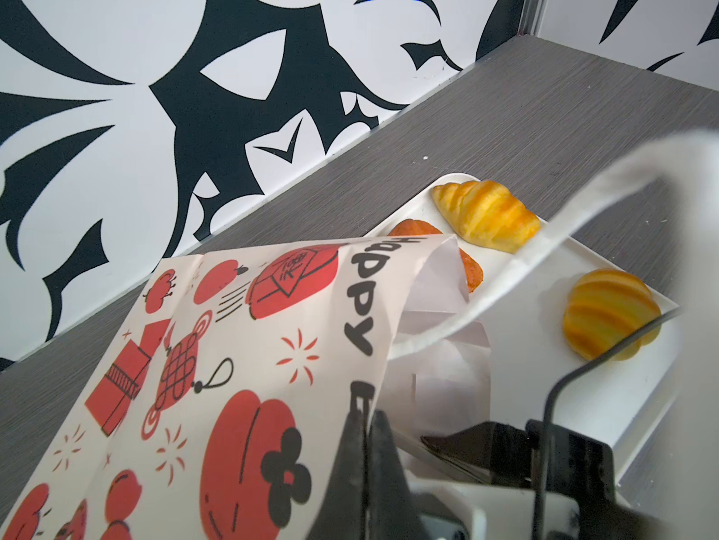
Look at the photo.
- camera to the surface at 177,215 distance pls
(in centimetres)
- About 42.1 centimetres.
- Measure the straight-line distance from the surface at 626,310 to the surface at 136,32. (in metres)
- About 0.517 metres.
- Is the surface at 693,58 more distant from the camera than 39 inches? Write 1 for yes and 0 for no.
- 0
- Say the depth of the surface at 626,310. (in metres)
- About 0.254 metres.
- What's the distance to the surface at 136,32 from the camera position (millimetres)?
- About 292 millimetres.
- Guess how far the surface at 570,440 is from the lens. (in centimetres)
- About 14.1 centimetres.
